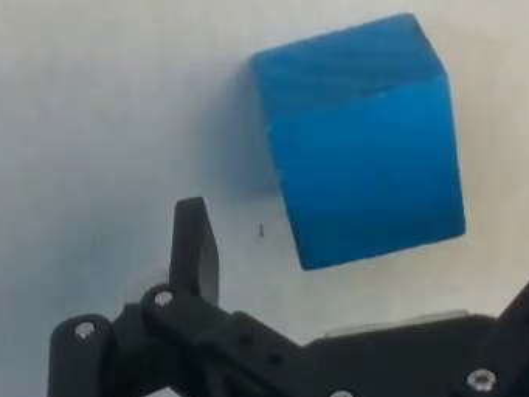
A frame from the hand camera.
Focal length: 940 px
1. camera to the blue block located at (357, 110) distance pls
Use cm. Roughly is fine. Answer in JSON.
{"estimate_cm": 25}
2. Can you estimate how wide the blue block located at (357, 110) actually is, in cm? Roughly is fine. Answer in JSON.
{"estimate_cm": 5}
